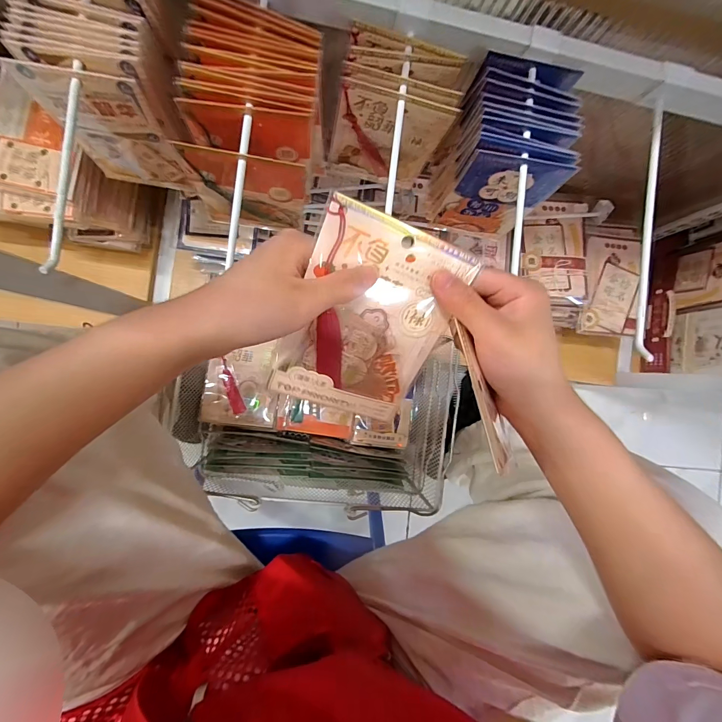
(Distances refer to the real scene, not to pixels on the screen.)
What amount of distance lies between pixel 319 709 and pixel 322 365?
20.1 centimetres

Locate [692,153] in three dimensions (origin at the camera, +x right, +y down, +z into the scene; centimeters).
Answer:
(53.3, -33.3, 56.1)

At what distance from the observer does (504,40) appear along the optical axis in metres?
0.286

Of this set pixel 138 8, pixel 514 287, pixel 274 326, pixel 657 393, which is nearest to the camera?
pixel 274 326

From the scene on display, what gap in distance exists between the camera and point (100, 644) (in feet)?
0.869

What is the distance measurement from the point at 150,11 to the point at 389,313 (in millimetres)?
300

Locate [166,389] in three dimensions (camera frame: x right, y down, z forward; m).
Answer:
(-0.244, 0.036, 0.437)

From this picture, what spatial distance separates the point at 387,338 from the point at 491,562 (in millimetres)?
250

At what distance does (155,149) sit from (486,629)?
0.528m

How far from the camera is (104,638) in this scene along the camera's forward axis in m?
0.267

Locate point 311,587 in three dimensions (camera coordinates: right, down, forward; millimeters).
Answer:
(-49, 224, 345)

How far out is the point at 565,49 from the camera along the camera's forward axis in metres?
0.293

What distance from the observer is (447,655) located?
0.305m

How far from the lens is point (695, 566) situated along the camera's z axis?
0.204m

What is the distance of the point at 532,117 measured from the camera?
0.995 ft

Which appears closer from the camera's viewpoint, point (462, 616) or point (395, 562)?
point (462, 616)

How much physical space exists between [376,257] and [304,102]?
16.9 cm

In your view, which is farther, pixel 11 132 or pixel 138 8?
pixel 11 132

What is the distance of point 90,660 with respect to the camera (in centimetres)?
26.0

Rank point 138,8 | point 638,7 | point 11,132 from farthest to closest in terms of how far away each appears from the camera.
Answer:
point 11,132
point 638,7
point 138,8

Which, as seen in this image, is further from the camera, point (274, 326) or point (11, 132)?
point (11, 132)

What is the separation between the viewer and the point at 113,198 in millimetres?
463

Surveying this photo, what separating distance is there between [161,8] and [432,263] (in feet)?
1.000
